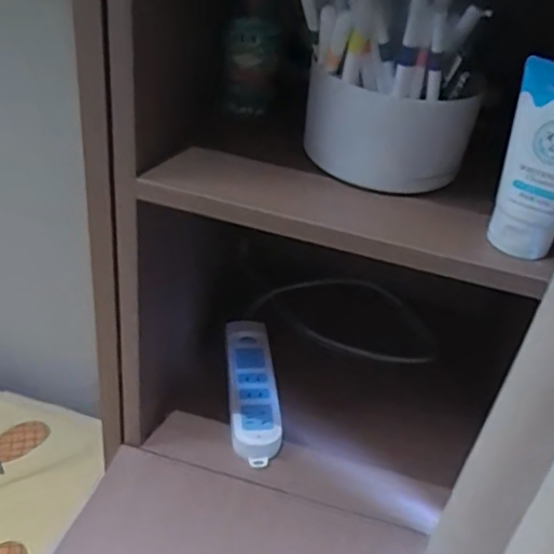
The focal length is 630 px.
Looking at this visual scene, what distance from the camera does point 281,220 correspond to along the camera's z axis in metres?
0.482

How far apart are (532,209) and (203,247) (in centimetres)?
38.5

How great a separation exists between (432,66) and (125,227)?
0.282 m

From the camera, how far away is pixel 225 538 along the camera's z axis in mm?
610

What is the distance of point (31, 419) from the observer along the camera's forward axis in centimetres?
114.1

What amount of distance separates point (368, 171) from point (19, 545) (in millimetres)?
811

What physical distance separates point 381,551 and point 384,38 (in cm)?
47.0

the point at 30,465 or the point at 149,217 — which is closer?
the point at 149,217

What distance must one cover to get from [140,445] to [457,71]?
0.489 m

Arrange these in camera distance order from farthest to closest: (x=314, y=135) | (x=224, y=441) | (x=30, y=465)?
1. (x=30, y=465)
2. (x=224, y=441)
3. (x=314, y=135)

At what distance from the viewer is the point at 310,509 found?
2.124 feet

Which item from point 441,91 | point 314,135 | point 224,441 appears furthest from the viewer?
point 224,441

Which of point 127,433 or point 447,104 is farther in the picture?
point 127,433

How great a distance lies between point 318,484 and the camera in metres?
0.670

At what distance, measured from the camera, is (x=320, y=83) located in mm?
515

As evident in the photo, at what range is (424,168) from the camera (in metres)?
0.509

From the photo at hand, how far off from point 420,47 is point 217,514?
1.519 ft

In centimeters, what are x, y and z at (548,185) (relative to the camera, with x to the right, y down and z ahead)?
(19.2, -6.5, 43.9)

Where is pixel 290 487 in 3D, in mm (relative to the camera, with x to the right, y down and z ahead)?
(14, 218, 664)

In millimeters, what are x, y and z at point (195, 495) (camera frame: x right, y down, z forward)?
(-80, 215, 637)

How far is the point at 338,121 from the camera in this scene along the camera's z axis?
513 millimetres

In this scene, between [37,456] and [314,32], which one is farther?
[37,456]

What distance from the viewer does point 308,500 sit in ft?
2.146
